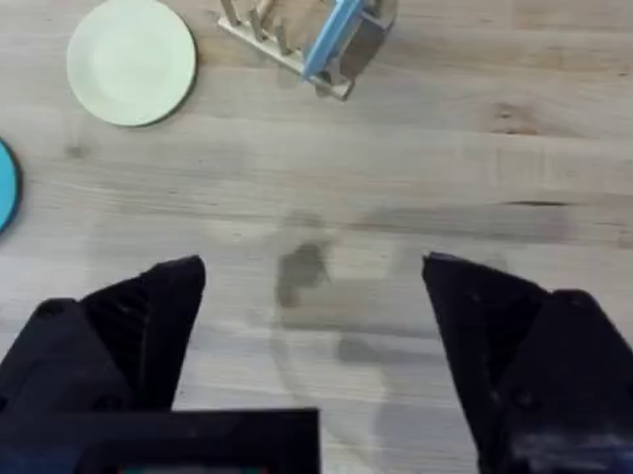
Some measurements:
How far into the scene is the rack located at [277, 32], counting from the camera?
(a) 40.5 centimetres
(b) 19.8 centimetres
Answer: a
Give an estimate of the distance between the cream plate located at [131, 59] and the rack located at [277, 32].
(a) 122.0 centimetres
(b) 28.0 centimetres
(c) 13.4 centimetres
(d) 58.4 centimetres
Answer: c
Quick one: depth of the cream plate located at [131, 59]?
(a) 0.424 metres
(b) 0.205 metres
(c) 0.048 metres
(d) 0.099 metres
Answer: a
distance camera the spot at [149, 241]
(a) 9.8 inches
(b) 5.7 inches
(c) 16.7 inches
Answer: c
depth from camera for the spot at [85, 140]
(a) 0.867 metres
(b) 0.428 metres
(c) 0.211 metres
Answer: b
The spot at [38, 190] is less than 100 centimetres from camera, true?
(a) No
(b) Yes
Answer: b
